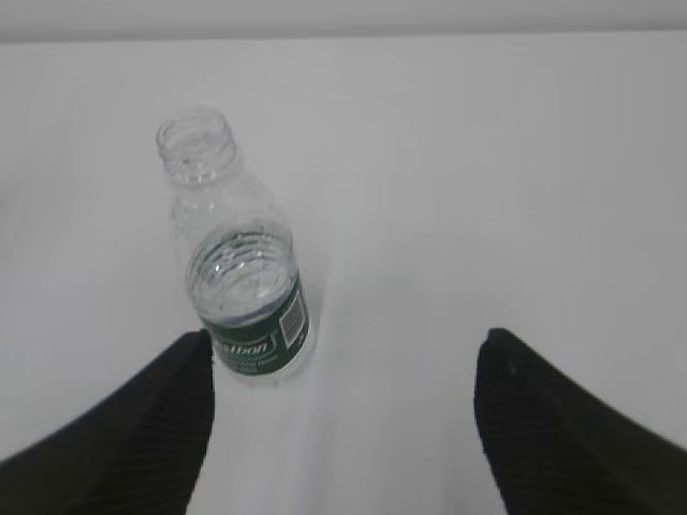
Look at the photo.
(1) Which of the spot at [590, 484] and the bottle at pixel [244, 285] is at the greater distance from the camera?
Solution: bottle at pixel [244, 285]
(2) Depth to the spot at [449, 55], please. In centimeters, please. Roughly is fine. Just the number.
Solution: 54
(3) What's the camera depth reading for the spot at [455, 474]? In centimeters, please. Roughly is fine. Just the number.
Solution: 29
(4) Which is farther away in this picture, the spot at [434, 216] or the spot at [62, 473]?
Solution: spot at [434, 216]
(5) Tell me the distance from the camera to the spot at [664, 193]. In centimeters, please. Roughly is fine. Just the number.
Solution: 40
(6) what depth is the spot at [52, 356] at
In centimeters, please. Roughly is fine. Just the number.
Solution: 35
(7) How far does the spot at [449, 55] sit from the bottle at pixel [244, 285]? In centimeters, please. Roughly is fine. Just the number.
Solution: 39
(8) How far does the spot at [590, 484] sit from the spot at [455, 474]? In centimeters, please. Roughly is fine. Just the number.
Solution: 23
